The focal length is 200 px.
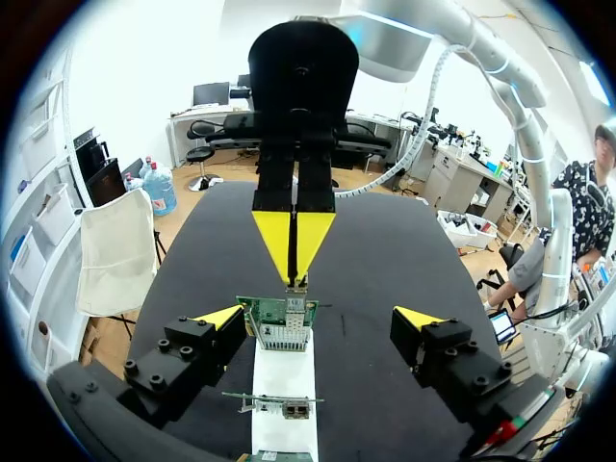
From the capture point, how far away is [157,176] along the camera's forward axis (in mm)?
1287

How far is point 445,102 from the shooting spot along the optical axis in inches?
76.86

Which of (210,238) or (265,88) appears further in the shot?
(210,238)

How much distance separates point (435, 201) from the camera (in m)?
1.762

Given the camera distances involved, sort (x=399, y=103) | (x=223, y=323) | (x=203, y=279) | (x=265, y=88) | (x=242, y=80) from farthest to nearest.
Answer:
(x=399, y=103) → (x=242, y=80) → (x=203, y=279) → (x=265, y=88) → (x=223, y=323)

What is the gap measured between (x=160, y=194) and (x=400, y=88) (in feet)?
10.237

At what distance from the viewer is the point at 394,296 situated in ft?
1.099

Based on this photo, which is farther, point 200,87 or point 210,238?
point 200,87

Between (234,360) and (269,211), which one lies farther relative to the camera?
(234,360)

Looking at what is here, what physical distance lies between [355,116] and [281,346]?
7.857 ft

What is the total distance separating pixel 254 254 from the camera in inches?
14.50

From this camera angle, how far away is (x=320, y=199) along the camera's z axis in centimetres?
11.4

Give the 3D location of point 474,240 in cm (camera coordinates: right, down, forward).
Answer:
(162.0, 4.9, 163.8)

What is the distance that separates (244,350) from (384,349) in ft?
0.673

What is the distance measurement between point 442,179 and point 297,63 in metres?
2.011

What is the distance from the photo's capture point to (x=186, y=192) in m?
1.791

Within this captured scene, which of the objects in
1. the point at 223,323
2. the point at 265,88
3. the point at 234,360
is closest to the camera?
the point at 223,323

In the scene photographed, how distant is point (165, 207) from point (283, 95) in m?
1.930

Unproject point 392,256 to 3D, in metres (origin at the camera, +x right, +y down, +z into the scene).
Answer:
(0.159, 0.045, 0.410)

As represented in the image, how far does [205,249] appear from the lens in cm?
35.8

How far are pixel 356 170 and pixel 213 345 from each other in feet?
8.943

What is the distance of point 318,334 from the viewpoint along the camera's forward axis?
27.3 cm

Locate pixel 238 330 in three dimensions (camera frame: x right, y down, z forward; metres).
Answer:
(-0.041, 0.050, 0.092)
